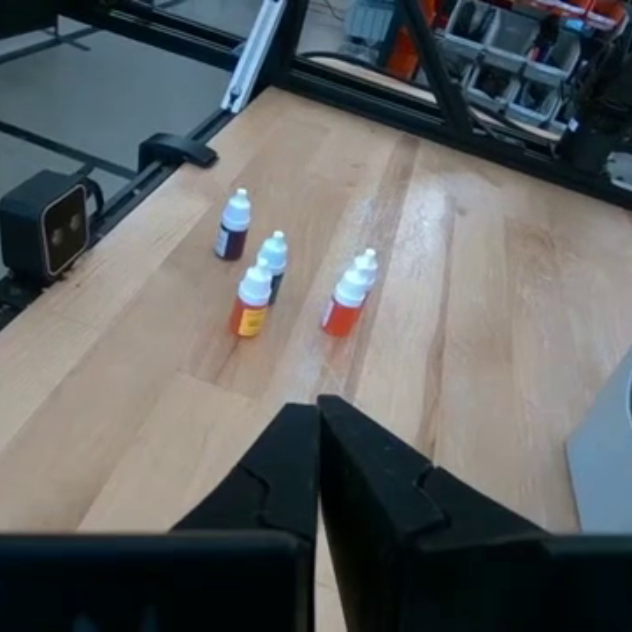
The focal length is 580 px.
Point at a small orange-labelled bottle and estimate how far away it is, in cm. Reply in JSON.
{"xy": [346, 304], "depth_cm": 33.5}
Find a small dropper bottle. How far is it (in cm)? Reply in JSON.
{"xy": [276, 246], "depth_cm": 33.4}
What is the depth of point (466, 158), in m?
0.613
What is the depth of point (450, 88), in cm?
60.3
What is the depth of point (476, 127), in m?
0.630
